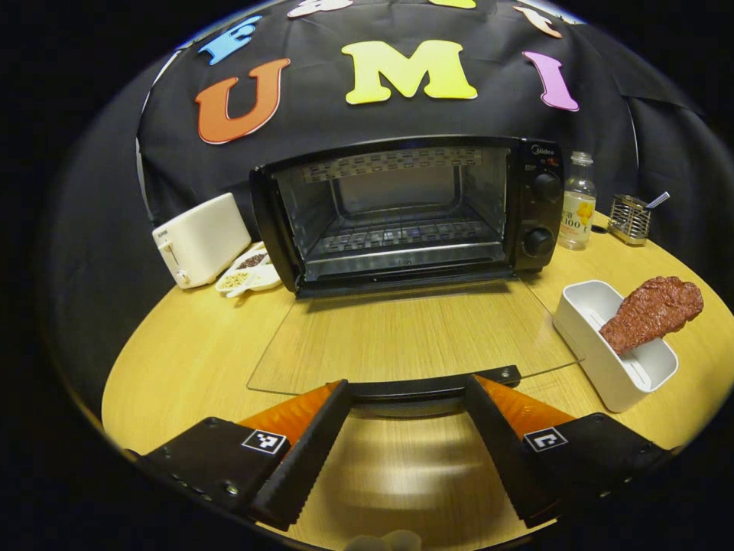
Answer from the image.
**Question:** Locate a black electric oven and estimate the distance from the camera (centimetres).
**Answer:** (x=405, y=215), 42.7 centimetres

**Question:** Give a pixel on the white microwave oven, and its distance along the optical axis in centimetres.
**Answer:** not in the image

